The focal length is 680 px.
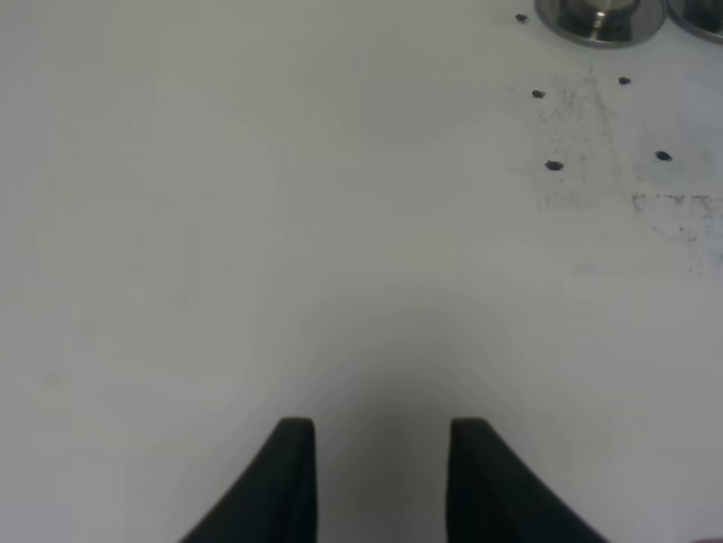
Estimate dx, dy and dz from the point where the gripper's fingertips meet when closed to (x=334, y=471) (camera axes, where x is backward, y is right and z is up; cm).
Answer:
(-18.1, -1.8, -5.6)

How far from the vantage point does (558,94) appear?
44.0cm

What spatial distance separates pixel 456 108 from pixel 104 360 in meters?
0.254

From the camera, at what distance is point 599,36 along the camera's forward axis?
1.524 ft

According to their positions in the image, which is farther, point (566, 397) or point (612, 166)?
point (612, 166)

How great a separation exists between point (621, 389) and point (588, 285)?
0.192ft

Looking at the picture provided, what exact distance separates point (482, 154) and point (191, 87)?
18.8 centimetres

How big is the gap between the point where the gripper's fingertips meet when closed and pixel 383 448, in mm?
193

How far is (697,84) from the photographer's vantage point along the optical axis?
0.448 meters

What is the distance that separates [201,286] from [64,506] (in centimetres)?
11.8

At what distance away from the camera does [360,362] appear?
0.333 meters

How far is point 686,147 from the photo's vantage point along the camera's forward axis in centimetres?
41.7

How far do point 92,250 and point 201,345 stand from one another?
3.33 inches

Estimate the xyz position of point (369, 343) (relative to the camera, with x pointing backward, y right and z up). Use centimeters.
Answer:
(-33.9, 0.1, -3.3)

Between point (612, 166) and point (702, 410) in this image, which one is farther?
point (612, 166)

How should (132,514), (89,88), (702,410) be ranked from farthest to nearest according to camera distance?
(89,88), (702,410), (132,514)

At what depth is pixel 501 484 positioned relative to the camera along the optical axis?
97 mm

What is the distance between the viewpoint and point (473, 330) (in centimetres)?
34.5

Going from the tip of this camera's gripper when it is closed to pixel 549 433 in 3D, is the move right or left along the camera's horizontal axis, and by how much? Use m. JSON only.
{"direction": "right", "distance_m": 0.080}

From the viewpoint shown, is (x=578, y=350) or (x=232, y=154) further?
(x=232, y=154)

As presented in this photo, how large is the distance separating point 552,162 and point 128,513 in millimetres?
293

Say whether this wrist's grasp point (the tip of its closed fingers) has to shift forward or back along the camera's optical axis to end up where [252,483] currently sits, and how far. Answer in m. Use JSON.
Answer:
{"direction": "back", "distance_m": 0.028}

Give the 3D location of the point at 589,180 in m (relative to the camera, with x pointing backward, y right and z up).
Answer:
(-0.401, 0.129, 0.055)

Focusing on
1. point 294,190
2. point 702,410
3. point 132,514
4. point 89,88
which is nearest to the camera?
point 132,514

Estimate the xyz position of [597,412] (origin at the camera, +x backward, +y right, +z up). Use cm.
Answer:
(-32.4, 10.8, -6.4)

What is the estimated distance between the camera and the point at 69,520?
288 mm

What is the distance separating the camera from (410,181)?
0.397 meters
